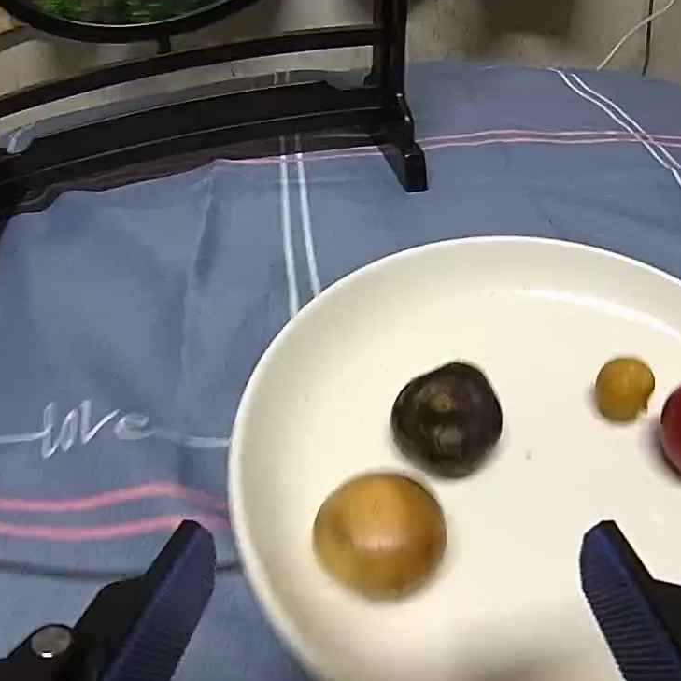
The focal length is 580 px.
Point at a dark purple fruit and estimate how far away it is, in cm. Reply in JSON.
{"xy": [445, 419], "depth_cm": 22.1}
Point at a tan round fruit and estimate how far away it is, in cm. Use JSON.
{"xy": [379, 534], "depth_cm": 17.9}
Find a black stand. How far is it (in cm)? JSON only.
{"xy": [177, 126], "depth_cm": 38.9}
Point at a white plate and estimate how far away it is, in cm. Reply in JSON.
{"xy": [489, 305], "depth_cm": 28.8}
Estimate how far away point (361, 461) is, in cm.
23.1
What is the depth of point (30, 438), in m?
0.238
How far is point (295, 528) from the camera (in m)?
0.199
